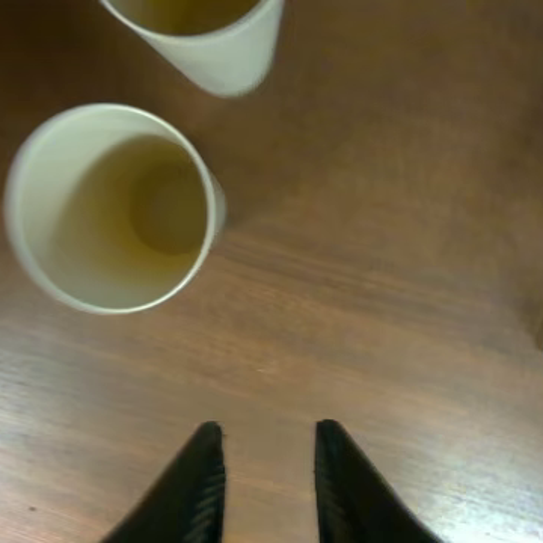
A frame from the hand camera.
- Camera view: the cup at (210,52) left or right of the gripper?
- left
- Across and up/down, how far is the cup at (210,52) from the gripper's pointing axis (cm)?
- left: 2.9 centimetres, up: 6.4 centimetres
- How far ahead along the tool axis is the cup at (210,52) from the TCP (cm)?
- 17.6 centimetres
